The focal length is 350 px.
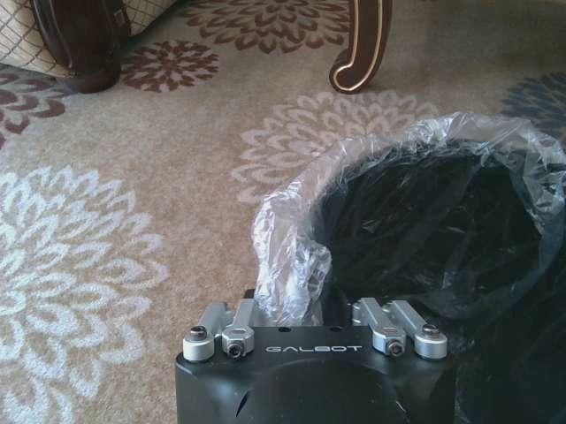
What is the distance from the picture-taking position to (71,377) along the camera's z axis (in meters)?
0.383

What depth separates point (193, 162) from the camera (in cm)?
58.8

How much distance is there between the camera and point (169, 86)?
0.721m

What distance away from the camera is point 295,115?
2.186ft

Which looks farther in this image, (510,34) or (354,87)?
(510,34)

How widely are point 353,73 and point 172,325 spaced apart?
55.5cm

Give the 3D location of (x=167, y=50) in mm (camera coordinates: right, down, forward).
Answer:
(-273, -389, 805)

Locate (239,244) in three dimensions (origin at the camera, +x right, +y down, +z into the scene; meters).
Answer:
(-0.064, 0.037, 0.491)

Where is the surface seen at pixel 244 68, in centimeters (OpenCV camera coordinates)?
(-8.9, -32.9, 76.4)

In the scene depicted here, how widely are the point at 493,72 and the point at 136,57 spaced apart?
800mm

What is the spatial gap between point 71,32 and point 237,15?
46.1cm

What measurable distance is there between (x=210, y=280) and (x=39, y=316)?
211 millimetres

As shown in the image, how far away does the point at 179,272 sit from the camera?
463mm

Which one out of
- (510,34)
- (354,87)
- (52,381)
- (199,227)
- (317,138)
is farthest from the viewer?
(510,34)

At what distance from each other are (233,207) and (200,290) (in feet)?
0.461

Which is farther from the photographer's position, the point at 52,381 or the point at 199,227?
the point at 199,227

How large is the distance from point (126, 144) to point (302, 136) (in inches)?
12.31

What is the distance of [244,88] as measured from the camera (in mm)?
718

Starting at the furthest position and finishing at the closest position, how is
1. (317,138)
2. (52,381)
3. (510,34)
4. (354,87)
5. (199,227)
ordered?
(510,34) > (354,87) > (317,138) > (199,227) > (52,381)

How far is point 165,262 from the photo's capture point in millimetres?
471

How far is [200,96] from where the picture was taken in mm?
699

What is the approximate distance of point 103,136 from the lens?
624 mm
